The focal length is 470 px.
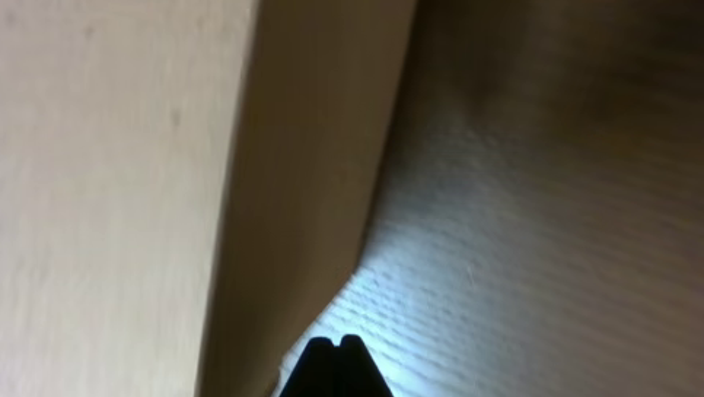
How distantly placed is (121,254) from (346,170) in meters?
0.063

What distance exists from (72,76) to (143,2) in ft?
0.052

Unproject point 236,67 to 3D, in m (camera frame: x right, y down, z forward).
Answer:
(-0.015, -0.017, 0.060)

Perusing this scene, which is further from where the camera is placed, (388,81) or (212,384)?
(388,81)

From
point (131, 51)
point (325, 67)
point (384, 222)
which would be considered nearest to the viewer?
point (131, 51)

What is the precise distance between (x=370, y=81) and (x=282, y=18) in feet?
0.190

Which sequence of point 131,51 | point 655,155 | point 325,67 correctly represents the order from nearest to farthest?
point 131,51, point 325,67, point 655,155

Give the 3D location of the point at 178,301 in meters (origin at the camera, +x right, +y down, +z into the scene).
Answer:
(-0.025, 0.015, 0.068)

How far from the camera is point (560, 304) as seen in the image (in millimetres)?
153

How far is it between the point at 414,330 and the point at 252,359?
8.9 cm

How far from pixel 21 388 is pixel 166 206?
1.88 inches

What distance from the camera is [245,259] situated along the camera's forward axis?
75mm

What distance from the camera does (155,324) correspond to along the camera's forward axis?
7.0 cm

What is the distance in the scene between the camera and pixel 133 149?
6.5 centimetres

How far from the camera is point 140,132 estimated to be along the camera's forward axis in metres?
0.064

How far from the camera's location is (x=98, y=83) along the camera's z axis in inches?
2.54

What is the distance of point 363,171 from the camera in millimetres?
142

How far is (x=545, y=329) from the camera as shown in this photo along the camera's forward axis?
155mm

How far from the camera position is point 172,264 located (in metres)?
0.067

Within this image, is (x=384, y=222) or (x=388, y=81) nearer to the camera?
(x=388, y=81)

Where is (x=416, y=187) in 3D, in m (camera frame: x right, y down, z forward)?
(0.021, -0.004, 0.159)

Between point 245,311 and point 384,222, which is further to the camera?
point 384,222

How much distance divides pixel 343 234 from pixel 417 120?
0.045m
